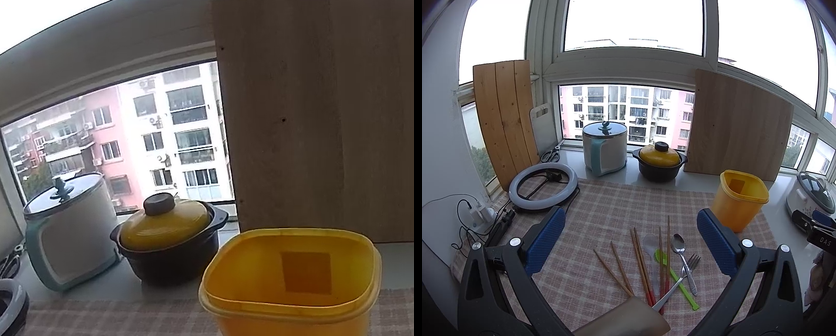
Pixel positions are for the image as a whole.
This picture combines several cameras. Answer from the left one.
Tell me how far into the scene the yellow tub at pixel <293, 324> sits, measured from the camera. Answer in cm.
~23.3 cm
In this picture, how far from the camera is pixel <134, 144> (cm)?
~75.5 cm
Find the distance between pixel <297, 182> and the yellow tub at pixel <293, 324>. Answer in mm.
~331 mm
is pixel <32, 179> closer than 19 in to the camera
No
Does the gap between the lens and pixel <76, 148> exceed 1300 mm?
No
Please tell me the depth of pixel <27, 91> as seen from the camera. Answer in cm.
~68.8 cm
